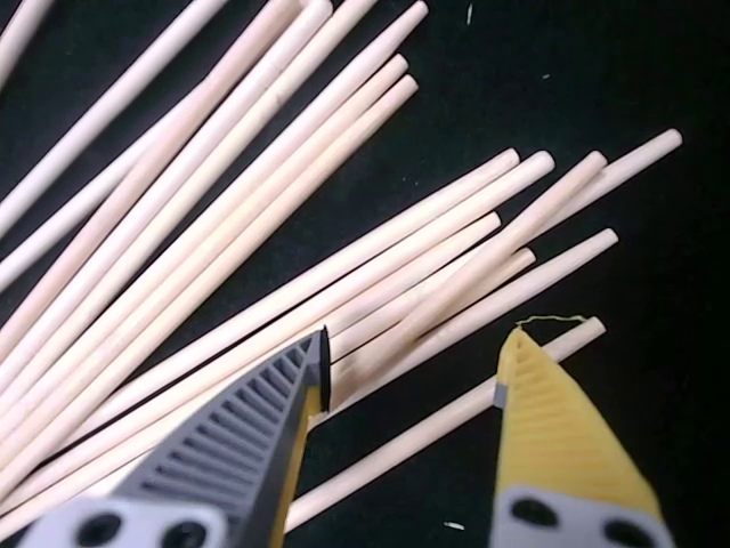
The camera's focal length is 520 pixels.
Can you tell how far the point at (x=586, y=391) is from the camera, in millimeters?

131

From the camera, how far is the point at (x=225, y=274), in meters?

0.138

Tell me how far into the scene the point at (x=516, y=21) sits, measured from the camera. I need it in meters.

0.129

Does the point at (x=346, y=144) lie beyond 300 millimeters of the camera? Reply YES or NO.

NO

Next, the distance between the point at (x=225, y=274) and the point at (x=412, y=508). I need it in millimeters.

79

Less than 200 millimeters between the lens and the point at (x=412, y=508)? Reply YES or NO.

YES

